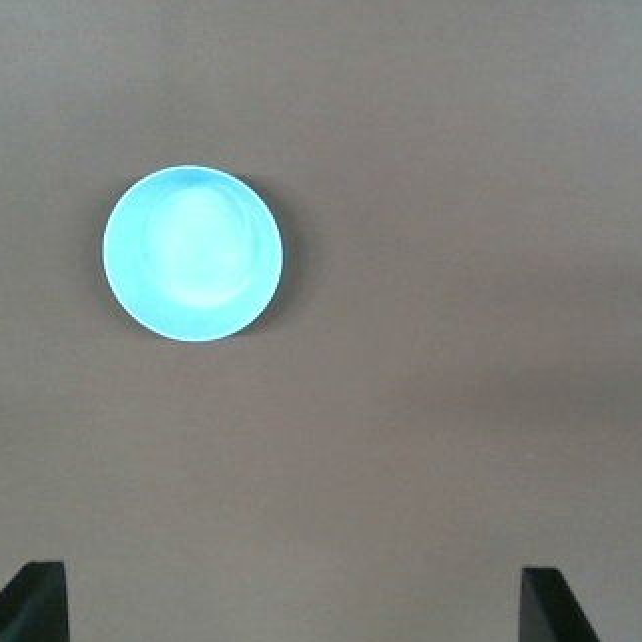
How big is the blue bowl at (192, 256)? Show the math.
Real size ~ 12.4 cm
Edge pixels: (106, 225), (278, 282)
Size in the image = sqrt((278 - 106)**2 + (282 - 225)**2) = 181 px
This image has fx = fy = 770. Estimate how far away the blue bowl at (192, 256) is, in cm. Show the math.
Depth = focal length * real size / size in the image = 770 * 12.4 / 181 = 52.8 cm
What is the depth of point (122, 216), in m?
0.527
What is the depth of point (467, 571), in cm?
63.4
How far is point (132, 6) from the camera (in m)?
0.523
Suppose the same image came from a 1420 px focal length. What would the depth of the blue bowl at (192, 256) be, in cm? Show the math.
Depth = focal length * real size / size in the image = 1420 * 12.4 / 181 = 97.3 cm
